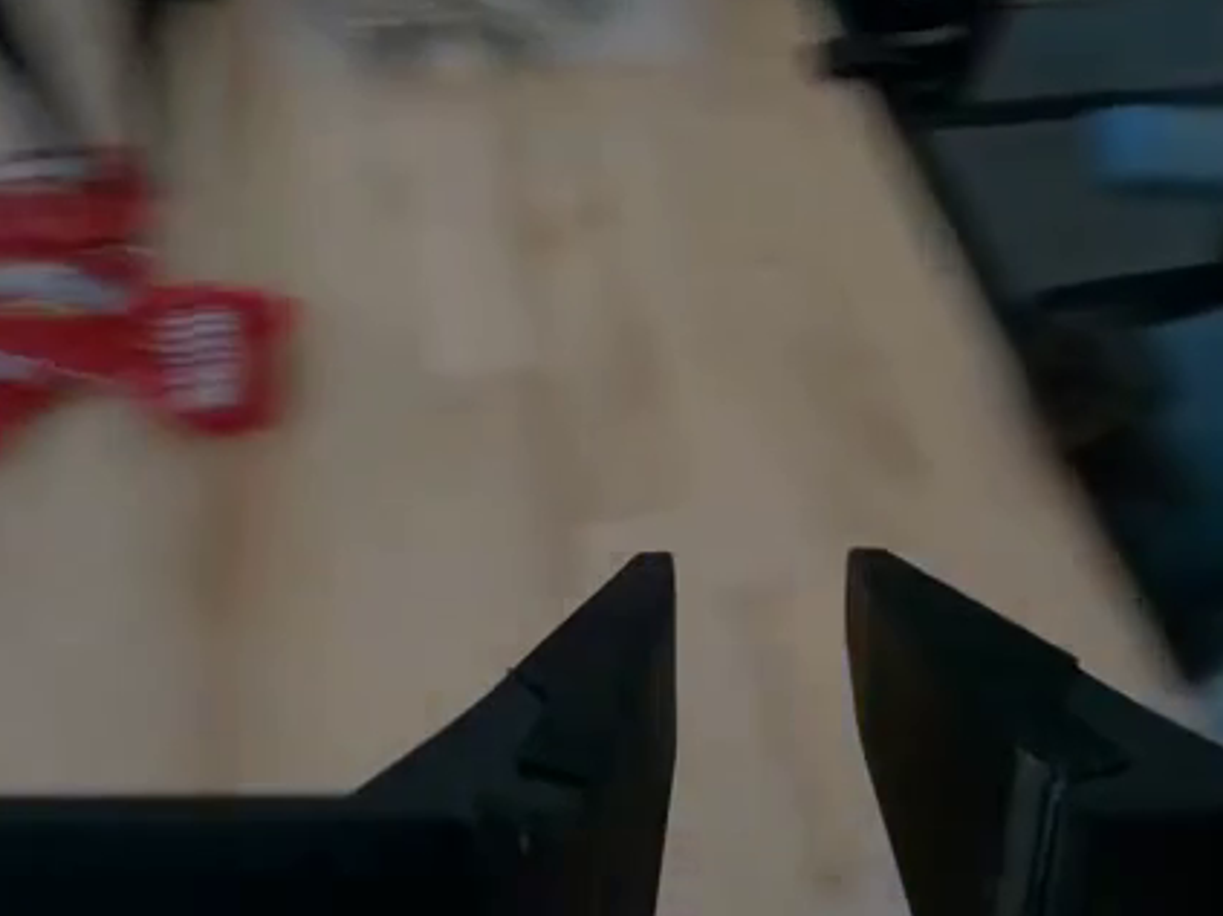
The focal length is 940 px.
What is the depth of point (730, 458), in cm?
37.9
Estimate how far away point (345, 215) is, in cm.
43.5
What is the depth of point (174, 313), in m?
0.375
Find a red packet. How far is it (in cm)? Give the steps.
Pixel: (209, 327)
Edge pixels: (141, 351), (281, 367)
Size in pixels = √((281 - 141)² + (367 - 351)²) = 141 px
Physical size ≈ 5.3 cm
Depth = focal length · physical size / size in pixels = 940 · 5.3 / 141 = 35.3 cm
